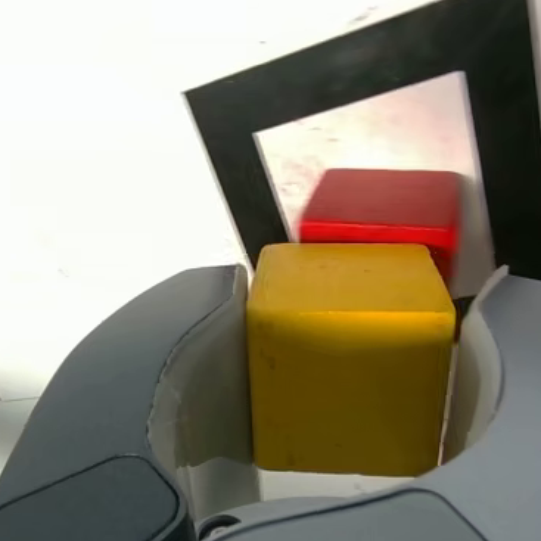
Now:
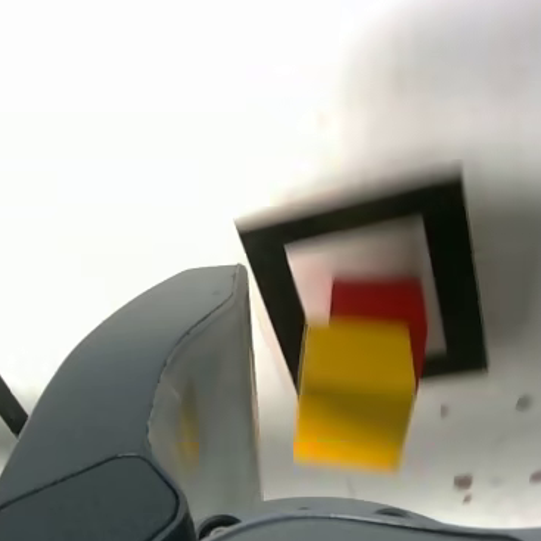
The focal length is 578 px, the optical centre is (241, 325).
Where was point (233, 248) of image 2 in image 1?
[187, 129]
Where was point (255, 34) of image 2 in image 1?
out of view
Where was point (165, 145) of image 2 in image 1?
out of view
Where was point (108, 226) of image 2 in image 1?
[20, 101]
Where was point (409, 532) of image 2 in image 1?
on the gripper
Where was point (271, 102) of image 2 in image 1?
out of view
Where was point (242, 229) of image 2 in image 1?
[197, 97]
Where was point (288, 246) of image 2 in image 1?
[263, 123]
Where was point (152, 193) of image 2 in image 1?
[70, 45]
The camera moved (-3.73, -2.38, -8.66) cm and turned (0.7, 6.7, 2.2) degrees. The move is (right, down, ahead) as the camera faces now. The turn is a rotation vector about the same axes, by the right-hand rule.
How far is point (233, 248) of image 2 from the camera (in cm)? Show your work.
Match in image 1: (187, 129)
Lens distortion: small
Without the rotation = (187, 129) rotated by (-0.7, -6.7, -2.2) degrees = (111, 137)
Shift in x = 111 − 233 = -122 px
Pixels from centre = 111 − 241 = -130 px
Depth = (focal length × move right − pixels from centre × move ahead) ÷ shift = (578 × (-3.73) − (-130) × (-8.66)) ÷ (-122) = (-2155.94 − 1125.8) ÷ (-122) = -3281.74 ÷ (-122) = 26.9 cm
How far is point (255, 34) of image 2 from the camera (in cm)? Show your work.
Match in image 1: out of view, so can't triangulate
Estimated depth ≈ 21.5 cm
